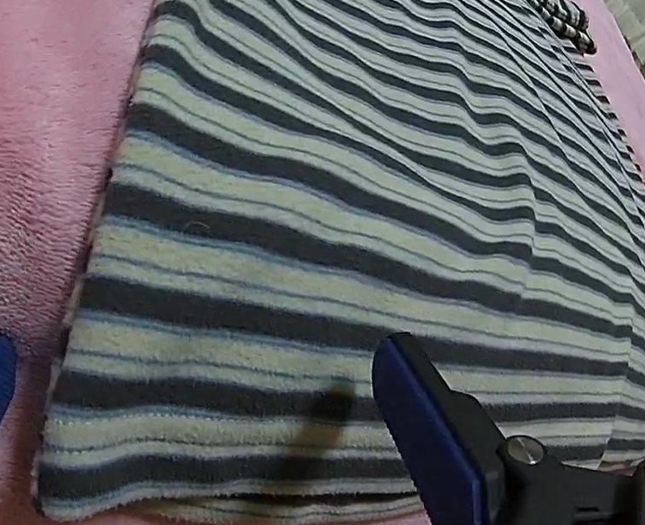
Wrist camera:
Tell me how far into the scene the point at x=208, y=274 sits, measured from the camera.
Roughly 11.2 cm from the viewpoint.

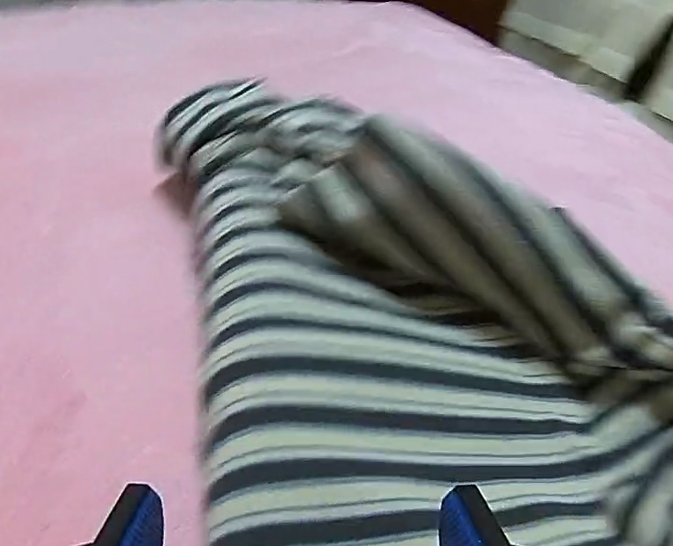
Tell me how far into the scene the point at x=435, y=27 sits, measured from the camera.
Roughly 112.4 cm from the viewpoint.

